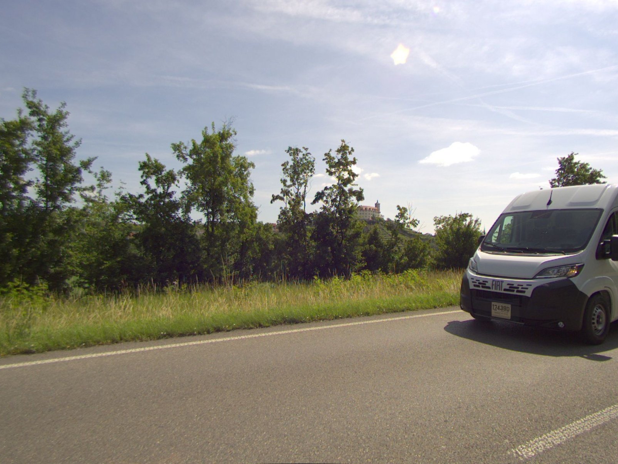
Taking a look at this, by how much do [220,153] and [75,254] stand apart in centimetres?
793

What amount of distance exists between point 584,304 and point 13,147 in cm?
1997

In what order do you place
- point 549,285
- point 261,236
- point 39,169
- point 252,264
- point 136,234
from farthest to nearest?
point 252,264, point 261,236, point 136,234, point 39,169, point 549,285

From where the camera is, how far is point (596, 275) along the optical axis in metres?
5.79

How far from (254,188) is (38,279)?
11785 millimetres

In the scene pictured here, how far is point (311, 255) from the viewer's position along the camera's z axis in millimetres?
27292

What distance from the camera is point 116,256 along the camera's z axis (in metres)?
19.9

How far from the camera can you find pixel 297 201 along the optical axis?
29064 mm

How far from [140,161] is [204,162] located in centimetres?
453

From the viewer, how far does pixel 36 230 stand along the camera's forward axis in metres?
16.5

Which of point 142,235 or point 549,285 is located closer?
point 549,285

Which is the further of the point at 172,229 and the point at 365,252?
the point at 365,252

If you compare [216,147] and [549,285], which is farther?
[216,147]

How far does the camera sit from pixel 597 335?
6.03m

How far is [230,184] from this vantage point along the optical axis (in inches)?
779

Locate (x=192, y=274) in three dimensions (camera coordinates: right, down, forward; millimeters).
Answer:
(-6229, 2180, 20148)

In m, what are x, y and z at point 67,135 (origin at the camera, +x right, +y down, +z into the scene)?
(-11.01, -4.23, 17.20)

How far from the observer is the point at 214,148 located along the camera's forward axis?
17.8m

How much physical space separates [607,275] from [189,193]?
17544 millimetres

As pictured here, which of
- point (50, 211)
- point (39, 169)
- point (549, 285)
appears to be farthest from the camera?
point (39, 169)

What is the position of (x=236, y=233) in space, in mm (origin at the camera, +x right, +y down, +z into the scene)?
(-3833, 87, 20036)

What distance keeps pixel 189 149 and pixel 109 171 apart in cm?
555

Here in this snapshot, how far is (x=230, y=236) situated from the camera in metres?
22.3
